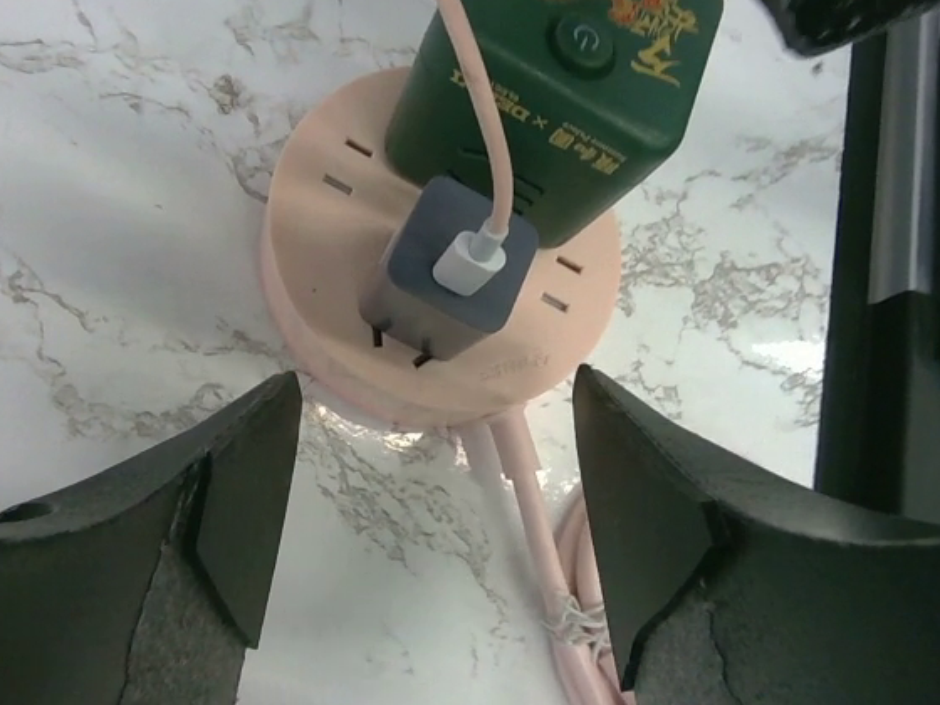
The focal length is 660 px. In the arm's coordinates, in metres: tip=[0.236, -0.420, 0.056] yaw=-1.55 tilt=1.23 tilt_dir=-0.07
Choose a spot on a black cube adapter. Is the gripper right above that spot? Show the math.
Black cube adapter: pixel (405, 304)
Spot straight below the gripper: (421, 401)
Error right in the image ≈ -0.010 m
Error up in the image ≈ 0.014 m
Image right, in the arm's axes = (cos(yaw), sin(yaw)) = (cos(-1.55), sin(-1.55)) = (0.021, -1.000)
Image up, in the arm's axes = (-sin(yaw), cos(yaw)) = (1.000, 0.021)
Move = error right · image right + error up · image up = -0.010 · (0.021, -1.000) + 0.014 · (1.000, 0.021) = (0.014, 0.010) m
New position = tip + move = (0.236, -0.420) + (0.014, 0.010) = (0.250, -0.410) m
Length of the move = √(0.014² + 0.010²) = 0.017 m
Lined up (within 0.02 m)? 0.017 < 0.02, so yes
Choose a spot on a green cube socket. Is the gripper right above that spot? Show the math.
Green cube socket: pixel (595, 19)
Spot straight below the gripper: (421, 401)
Error right in the image ≈ 0.021 m
Error up in the image ≈ 0.066 m
Image right, in the arm's axes = (cos(yaw), sin(yaw)) = (cos(-1.55), sin(-1.55)) = (0.021, -1.000)
Image up, in the arm's axes = (-sin(yaw), cos(yaw)) = (1.000, 0.021)
Move = error right · image right + error up · image up = 0.021 · (0.021, -1.000) + 0.066 · (1.000, 0.021) = (0.066, -0.020) m
New position = tip + move = (0.236, -0.420) + (0.066, -0.020) = (0.302, -0.440) m
Length of the move = √(0.066² + (-0.020)²) = 0.069 m
Lined up (within 0.02 m)? 0.069 ≥ 0.02, so no
